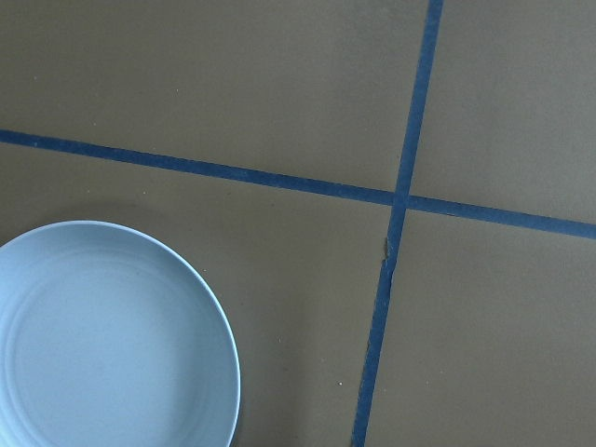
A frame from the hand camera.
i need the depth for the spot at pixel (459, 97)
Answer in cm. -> It's roughly 31.0 centimeters from the lens.
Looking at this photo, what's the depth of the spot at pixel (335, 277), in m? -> Close to 0.319 meters.
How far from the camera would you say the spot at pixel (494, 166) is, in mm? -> It's about 308 millimeters away.
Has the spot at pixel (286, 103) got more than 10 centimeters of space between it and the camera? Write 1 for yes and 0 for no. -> 1
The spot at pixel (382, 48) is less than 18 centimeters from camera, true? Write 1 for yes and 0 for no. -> 0
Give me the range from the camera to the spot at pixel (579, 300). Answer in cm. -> 30.4 centimeters or so.
